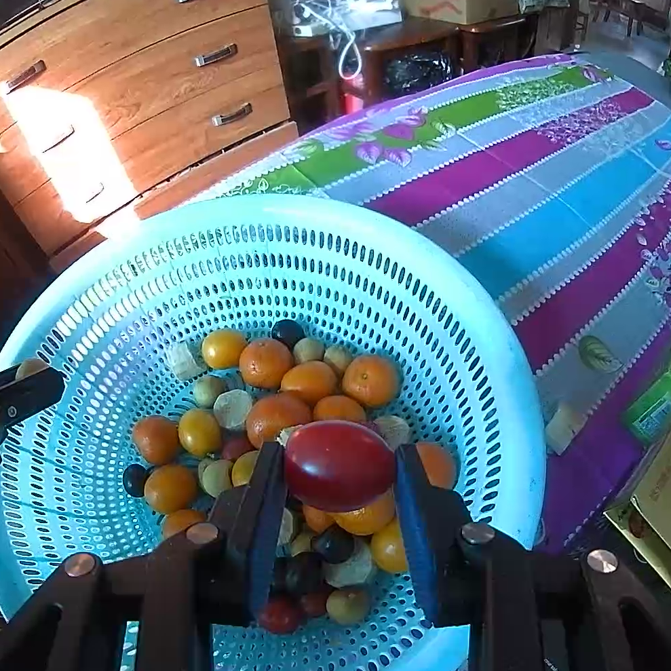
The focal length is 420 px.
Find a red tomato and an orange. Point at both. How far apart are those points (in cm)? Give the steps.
Red tomato: pixel (338, 465), depth ≈ 10.8 cm
Orange: pixel (372, 379), depth ≈ 29.6 cm
Offset in the image plane ≈ 2.6 cm
Depth offset = 29.6 − 10.8 = 18.8 cm
Total distance = √(offset in the image plane² + depth offset²) = √(2.6² + 18.8²) = 19.0 cm
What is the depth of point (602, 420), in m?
0.29
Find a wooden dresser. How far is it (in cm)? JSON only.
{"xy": [104, 104], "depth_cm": 71.0}
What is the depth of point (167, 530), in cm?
24.4
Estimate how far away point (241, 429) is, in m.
0.29
